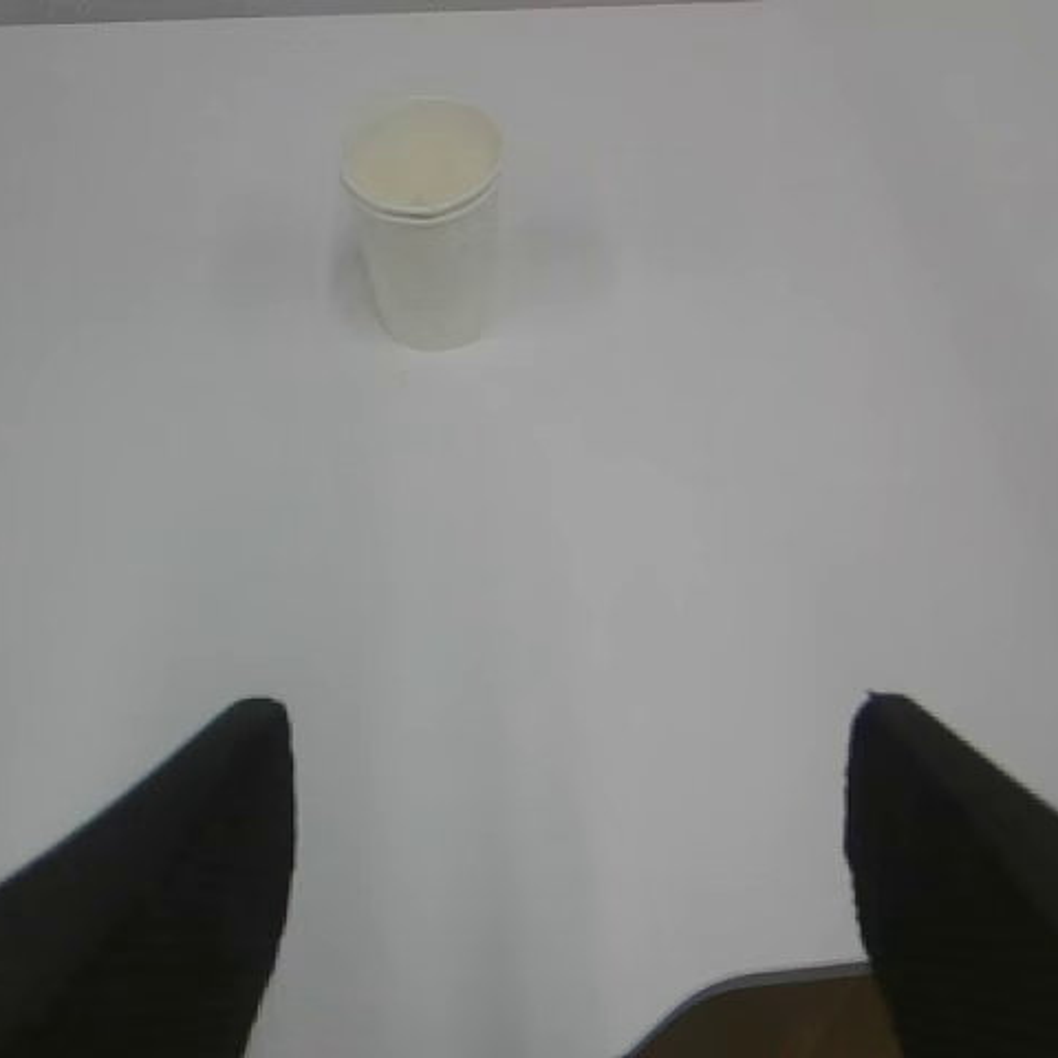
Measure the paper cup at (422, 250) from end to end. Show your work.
True span ≈ 10.5 cm
Edges: (422, 100), (422, 349)
Span in pixels = 349 - 100 = 249 px
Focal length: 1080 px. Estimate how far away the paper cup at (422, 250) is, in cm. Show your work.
Depth = focal length * true span / span in pixels = 1080 * 10.5 / 249 = 45.5 cm
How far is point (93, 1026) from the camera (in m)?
0.074
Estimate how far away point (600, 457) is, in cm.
45.5
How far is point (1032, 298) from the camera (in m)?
0.514
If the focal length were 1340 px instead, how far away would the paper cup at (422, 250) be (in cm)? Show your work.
Depth = focal length * true span / span in pixels = 1340 * 10.5 / 249 = 56.5 cm
